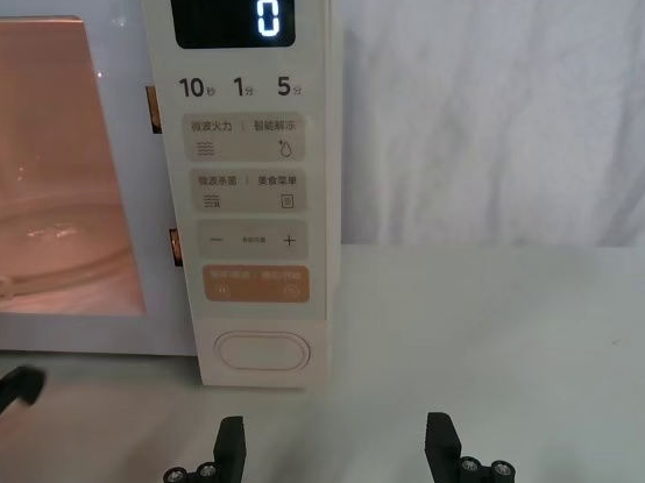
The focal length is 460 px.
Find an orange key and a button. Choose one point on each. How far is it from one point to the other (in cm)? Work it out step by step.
Orange key: pixel (257, 284), depth ≈ 25.3 cm
Button: pixel (262, 352), depth ≈ 27.4 cm
Offset in the image plane ≈ 4.1 cm
Depth offset = 27.4 - 25.3 = 2.1 cm
Distance = √(offset in the image plane² + depth offset²) = √(4.1² + 2.1²) = 4.6 cm
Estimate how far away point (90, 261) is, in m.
0.34
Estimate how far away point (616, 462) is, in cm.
25.3
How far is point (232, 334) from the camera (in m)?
0.27
